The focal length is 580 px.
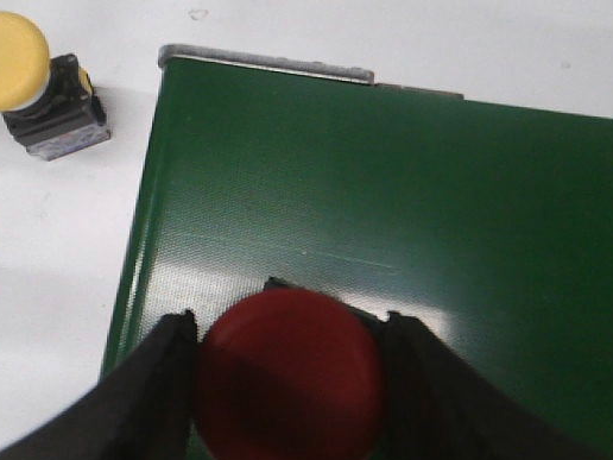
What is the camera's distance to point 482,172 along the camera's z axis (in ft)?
0.683

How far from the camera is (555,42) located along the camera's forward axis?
28.8cm

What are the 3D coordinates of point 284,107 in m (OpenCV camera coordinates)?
(-0.008, -0.045, 0.211)

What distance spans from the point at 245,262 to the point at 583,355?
11.8cm

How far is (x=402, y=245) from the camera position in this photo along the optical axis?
0.205 m

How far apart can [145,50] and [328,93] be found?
0.397ft

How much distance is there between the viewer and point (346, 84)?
21.2cm

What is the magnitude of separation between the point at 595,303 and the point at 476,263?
0.135 ft

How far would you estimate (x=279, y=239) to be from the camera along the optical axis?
205 millimetres

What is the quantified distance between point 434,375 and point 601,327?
0.128 m

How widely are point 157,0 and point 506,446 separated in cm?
27.6

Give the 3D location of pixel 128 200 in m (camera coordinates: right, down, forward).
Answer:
(-0.084, -0.014, 0.275)

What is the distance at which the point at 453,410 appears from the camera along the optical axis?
89 mm

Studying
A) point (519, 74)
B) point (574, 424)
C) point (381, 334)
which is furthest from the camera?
point (519, 74)

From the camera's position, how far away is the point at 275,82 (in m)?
0.212

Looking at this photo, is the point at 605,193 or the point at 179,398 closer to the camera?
the point at 179,398

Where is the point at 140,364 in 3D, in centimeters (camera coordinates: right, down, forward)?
(-2.8, 2.3, 9.9)

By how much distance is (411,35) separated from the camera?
0.288 meters

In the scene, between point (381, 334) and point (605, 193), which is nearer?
point (381, 334)

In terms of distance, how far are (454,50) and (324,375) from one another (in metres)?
0.217

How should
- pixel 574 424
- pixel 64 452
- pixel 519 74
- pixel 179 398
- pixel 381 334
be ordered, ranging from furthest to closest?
pixel 519 74, pixel 574 424, pixel 381 334, pixel 179 398, pixel 64 452

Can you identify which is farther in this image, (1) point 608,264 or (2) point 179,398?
(1) point 608,264

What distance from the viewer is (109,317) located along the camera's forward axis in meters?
0.267
